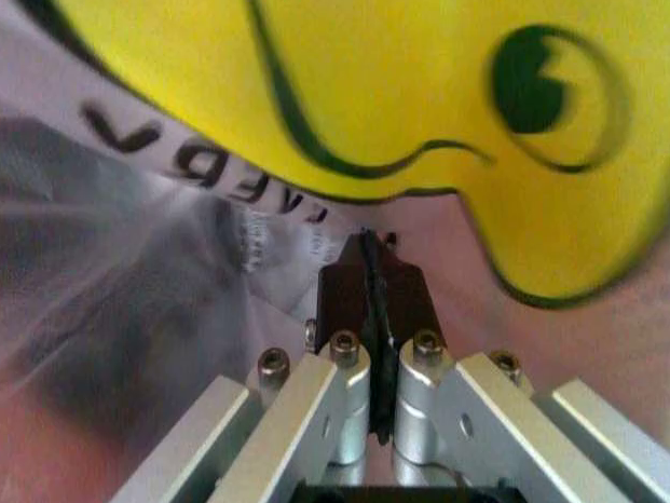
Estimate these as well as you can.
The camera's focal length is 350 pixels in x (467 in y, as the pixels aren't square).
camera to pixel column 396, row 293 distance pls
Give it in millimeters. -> 114 mm
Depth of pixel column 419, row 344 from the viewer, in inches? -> 3.6 in
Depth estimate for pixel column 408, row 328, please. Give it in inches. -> 4.1 in
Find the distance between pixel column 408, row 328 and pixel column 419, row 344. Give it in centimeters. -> 1.2 cm
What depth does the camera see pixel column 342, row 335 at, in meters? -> 0.096 m
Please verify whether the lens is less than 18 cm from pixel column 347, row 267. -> yes
